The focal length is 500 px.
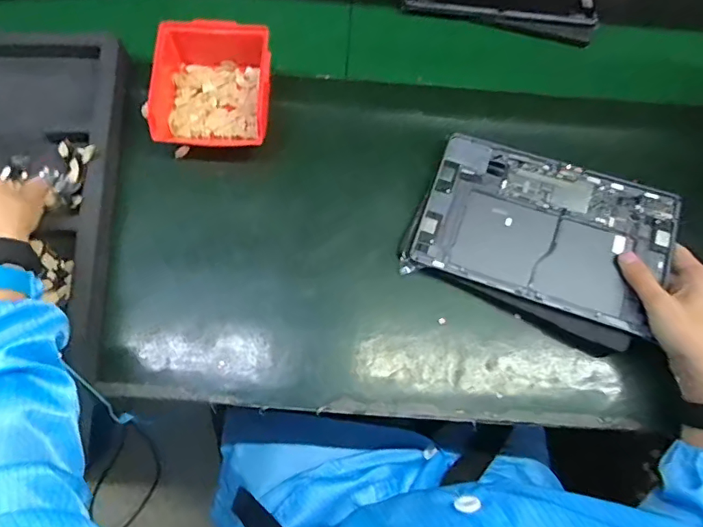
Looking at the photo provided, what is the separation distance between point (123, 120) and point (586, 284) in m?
0.533

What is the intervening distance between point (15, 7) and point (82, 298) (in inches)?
18.49

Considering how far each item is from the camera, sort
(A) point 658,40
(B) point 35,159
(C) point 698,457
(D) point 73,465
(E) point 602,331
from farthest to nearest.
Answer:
(A) point 658,40 > (B) point 35,159 > (E) point 602,331 > (C) point 698,457 > (D) point 73,465

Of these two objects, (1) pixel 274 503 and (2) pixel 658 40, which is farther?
(2) pixel 658 40

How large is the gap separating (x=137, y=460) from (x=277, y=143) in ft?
2.796

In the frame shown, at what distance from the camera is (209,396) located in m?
0.483

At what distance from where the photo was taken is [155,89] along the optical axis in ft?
1.726

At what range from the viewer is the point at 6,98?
1.840 ft

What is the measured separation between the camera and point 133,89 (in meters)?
0.604

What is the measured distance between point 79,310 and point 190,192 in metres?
0.171

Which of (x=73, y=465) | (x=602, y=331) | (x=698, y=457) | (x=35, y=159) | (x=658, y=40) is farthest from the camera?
(x=658, y=40)

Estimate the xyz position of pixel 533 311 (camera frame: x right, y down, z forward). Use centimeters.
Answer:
(18.3, 4.8, 50.3)

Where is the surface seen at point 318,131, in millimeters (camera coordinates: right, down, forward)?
(-40, -161, 605)

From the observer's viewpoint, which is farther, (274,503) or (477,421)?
(274,503)

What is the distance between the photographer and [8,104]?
559 mm

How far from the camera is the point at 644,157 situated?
587 millimetres

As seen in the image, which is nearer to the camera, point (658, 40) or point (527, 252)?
point (527, 252)

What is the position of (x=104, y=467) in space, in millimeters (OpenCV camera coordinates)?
(-545, 450, 1086)

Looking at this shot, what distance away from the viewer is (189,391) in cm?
48.5

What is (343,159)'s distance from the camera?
61.5 centimetres

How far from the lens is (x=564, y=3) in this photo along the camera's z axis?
69.1 centimetres

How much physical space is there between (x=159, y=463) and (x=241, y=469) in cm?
57.8

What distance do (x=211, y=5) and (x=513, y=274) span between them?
602mm
